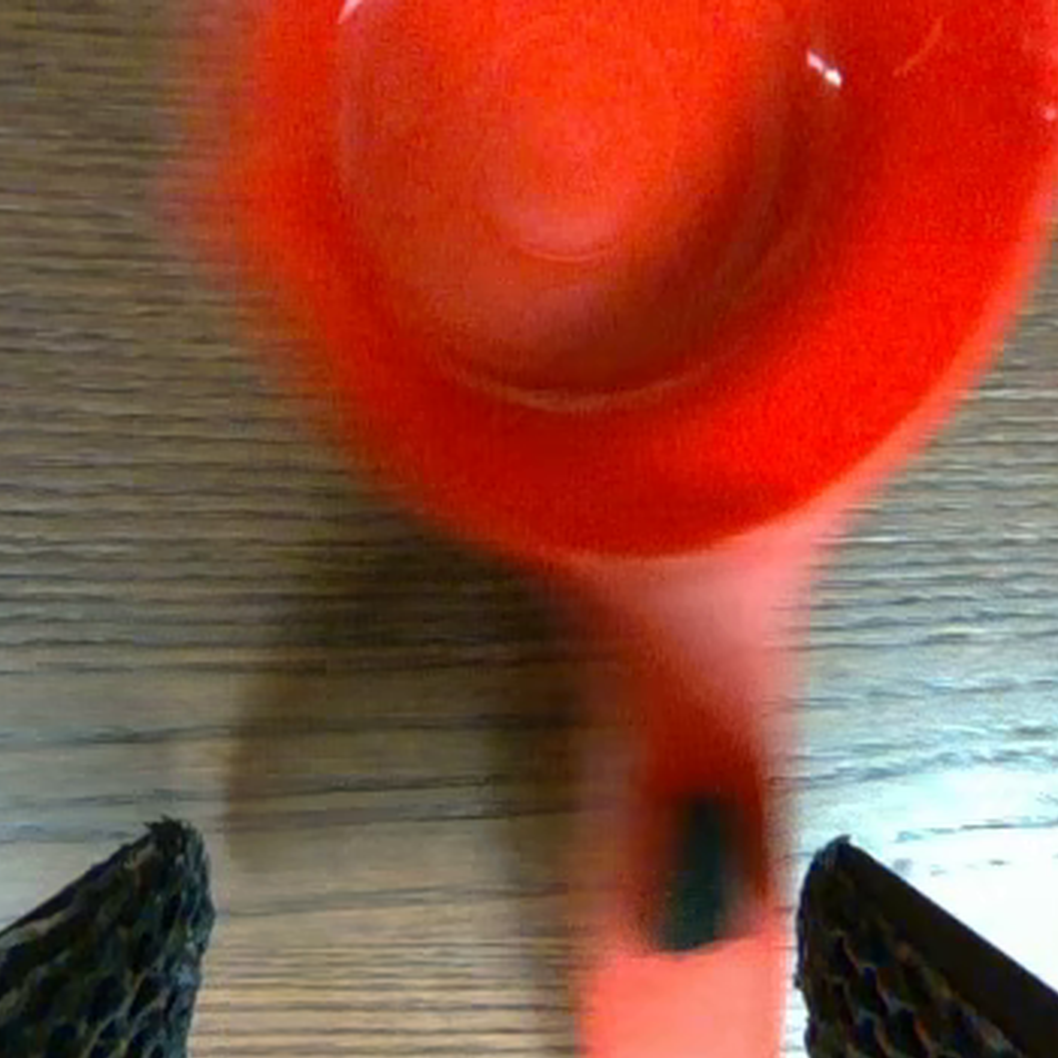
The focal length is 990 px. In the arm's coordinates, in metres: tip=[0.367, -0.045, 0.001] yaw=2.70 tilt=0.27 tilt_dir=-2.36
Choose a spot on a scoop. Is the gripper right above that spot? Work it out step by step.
Scoop: at (636, 231)
Where the gripper would land: (503, 834)
Error right in the image ≈ 0.012 m
Error up in the image ≈ 0.063 m
Image right, in the arm's axes = (cos(yaw), sin(yaw)) = (cos(2.70), sin(2.70)) = (-0.904, 0.427)
Image up, in the arm's axes = (-sin(yaw), cos(yaw)) = (-0.427, -0.904)
Move = error right · image right + error up · image up = 0.012 · (-0.904, 0.427) + 0.063 · (-0.427, -0.904) = (-0.038, -0.052) m
Target = tip + move = (0.367, -0.045) + (-0.038, -0.052) = (0.329, -0.097) m
Length of the move = √((-0.038)² + (-0.052)²) = 0.064 m
Lined up (within 0.02 m)? 0.064 ≥ 0.02, so no
